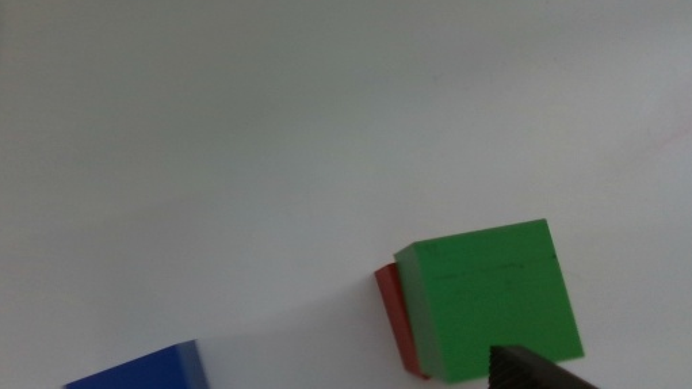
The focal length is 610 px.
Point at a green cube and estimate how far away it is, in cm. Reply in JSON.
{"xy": [485, 294], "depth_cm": 20.8}
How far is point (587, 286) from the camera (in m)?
0.299
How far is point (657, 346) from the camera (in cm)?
29.1
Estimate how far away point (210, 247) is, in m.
0.322
